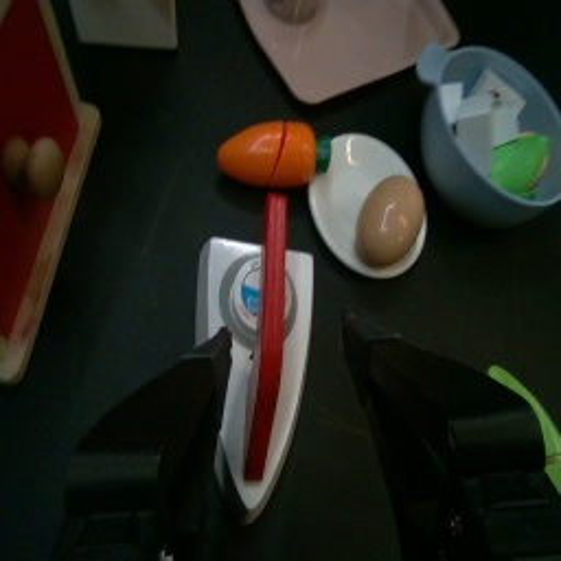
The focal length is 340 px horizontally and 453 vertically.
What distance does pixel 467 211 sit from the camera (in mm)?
279

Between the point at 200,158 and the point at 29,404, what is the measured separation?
162 mm

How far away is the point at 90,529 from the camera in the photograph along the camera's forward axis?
0.226 ft

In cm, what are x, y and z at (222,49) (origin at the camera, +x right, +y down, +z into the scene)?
(-4.6, -15.4, 29.8)

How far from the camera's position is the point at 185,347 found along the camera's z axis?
21.8cm

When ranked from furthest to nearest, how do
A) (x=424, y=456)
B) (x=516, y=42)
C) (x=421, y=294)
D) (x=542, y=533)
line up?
(x=516, y=42)
(x=421, y=294)
(x=424, y=456)
(x=542, y=533)

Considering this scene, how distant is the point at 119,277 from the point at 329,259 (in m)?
0.149

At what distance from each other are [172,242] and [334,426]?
14.4 cm

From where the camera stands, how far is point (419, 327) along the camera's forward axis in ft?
0.851

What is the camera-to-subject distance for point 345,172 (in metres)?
0.284

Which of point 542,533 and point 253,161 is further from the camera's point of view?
point 253,161

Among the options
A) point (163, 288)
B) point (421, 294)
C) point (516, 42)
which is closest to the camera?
point (163, 288)

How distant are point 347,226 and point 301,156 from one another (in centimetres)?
5.5

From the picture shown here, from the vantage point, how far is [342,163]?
0.285 meters

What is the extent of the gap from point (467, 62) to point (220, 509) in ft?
1.111

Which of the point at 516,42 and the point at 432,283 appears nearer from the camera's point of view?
the point at 432,283

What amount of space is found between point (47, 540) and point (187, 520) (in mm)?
128

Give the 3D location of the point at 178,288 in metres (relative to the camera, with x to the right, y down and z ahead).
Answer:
(-0.064, 0.002, 0.228)

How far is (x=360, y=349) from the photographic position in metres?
0.126

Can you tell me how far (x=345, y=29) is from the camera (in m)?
0.340

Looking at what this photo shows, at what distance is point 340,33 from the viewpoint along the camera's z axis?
1.103ft

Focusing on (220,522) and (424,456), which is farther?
(220,522)

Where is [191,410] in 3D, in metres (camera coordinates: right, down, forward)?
(-0.022, 0.026, 0.091)
